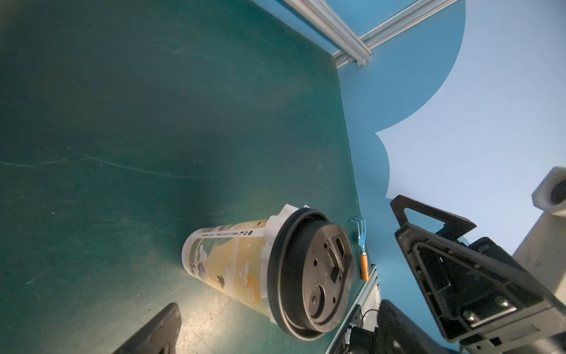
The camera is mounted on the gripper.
Work out how far the gripper fingertips are from the black lid at (311,261). Measure in mm. Reply in plain English.
Answer:
Right now, the black lid at (311,261) is 43 millimetres from the gripper tips.
